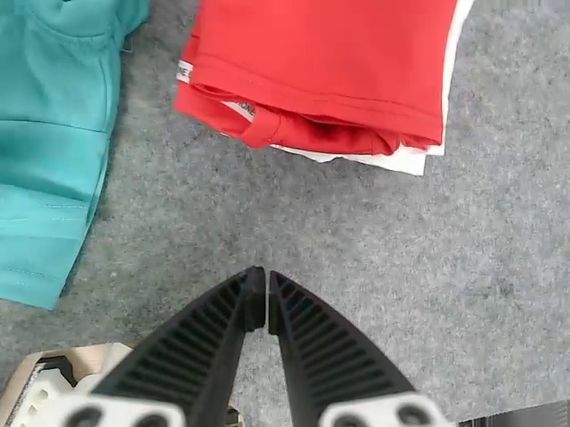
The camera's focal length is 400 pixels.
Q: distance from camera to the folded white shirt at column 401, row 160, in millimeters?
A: Estimated at 269 mm.
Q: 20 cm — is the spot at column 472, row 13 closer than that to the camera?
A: No.
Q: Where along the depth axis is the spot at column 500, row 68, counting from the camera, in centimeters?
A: I'd estimate 29 cm.
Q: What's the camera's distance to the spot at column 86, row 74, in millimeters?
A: It's about 224 mm away.
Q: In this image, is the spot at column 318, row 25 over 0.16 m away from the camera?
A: Yes.
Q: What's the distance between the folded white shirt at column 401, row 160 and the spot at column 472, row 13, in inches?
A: Straight line: 5 in.
